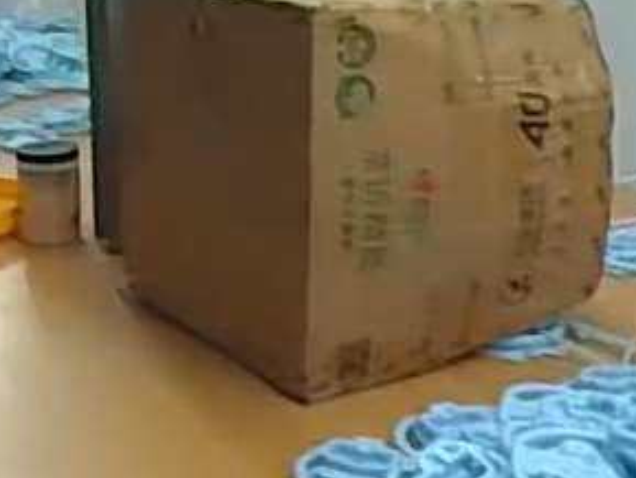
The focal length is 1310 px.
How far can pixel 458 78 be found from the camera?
124.8 centimetres

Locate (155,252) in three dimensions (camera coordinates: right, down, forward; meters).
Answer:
(-0.188, 0.016, 1.506)

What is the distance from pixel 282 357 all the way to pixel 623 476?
15.30 inches

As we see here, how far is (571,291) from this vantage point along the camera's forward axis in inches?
55.73

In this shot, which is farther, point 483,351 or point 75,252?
point 75,252

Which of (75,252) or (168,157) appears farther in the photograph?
(75,252)

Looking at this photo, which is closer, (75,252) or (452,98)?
(452,98)

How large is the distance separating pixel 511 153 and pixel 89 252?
27.87 inches

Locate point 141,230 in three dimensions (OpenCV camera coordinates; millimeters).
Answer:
(-205, -10, 1518)

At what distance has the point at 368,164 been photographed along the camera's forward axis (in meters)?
1.22

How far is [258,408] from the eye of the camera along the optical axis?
4.732 feet

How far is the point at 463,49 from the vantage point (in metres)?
1.25

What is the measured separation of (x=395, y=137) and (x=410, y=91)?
0.148 ft

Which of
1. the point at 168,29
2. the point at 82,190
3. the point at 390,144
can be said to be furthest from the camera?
the point at 82,190

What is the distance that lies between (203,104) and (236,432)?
0.34 m

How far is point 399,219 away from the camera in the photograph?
4.138 feet

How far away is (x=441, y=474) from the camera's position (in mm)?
1021

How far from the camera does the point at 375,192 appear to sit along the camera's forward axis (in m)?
1.24

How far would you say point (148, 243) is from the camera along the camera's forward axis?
4.974 ft

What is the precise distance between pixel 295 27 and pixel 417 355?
1.232 ft

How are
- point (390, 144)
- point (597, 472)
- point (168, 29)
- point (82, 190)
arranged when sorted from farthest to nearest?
point (82, 190)
point (168, 29)
point (390, 144)
point (597, 472)

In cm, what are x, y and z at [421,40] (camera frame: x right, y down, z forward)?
(9.5, -18.3, 121.7)

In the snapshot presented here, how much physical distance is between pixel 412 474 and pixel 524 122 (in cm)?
42.7
